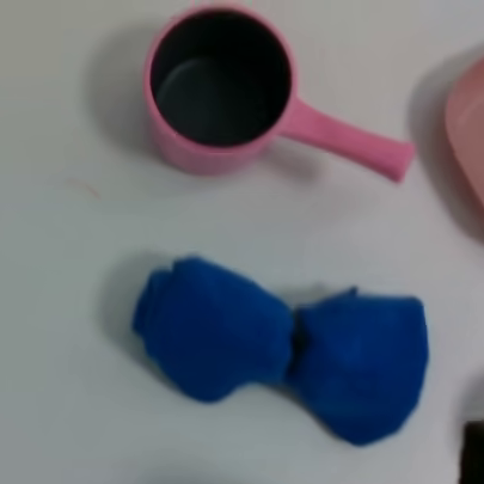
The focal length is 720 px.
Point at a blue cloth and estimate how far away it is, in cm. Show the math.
Location: (280, 345)
Opposite edges: (133, 324), (423, 378)
Span in pixels = √((423 − 133)² + (378 − 324)²) = 295 px
True span ≈ 16.5 cm
Distance from the camera = focal length × true span ÷ span in pixels = 720 × 16.5 ÷ 295 = 40.3 cm
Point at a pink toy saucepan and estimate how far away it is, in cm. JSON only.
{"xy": [220, 90], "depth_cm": 45.1}
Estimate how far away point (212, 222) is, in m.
0.466
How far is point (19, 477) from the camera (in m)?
0.443
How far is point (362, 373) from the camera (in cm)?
40.1
